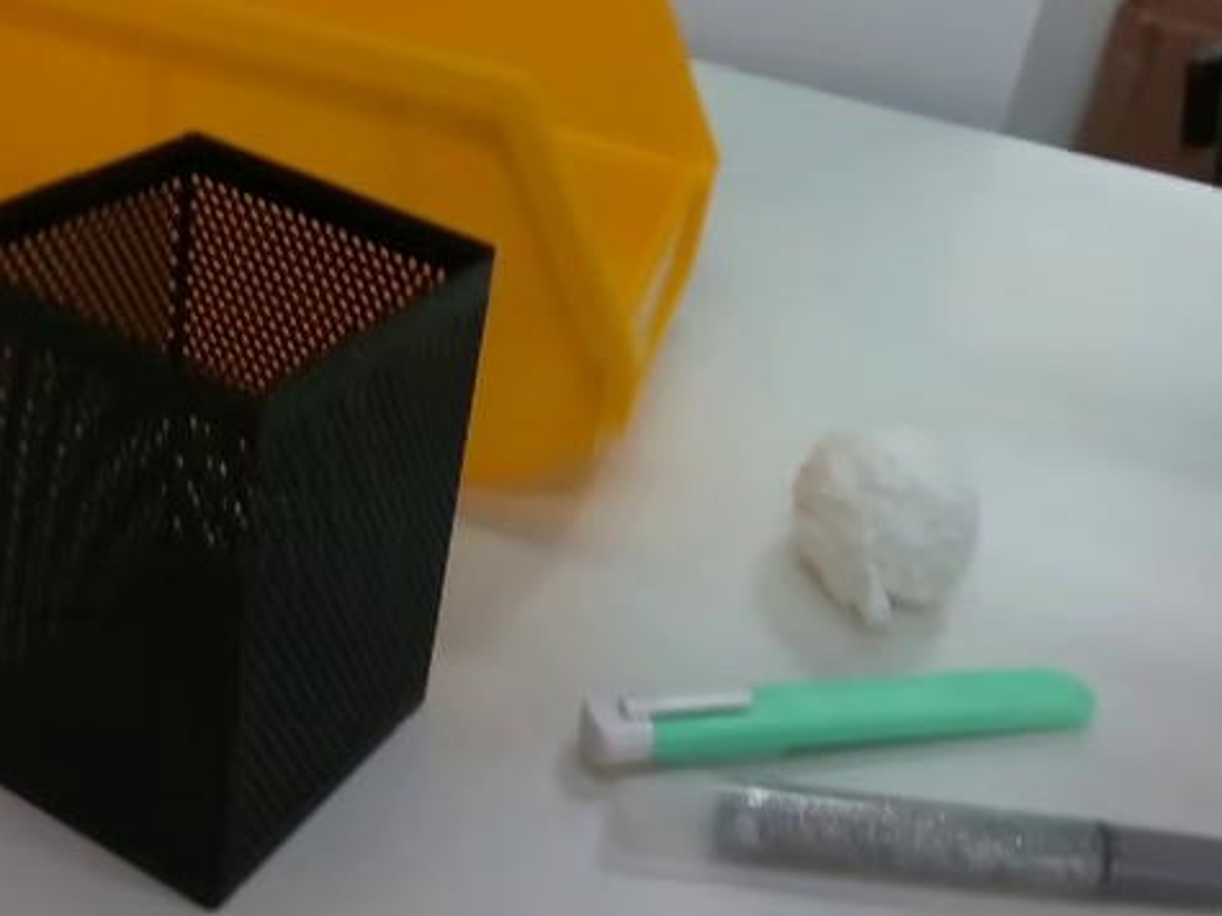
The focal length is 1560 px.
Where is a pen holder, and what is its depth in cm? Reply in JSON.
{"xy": [119, 626], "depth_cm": 26.3}
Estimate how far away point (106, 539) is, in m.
0.256
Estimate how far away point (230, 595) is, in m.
0.249
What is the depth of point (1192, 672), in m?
0.394
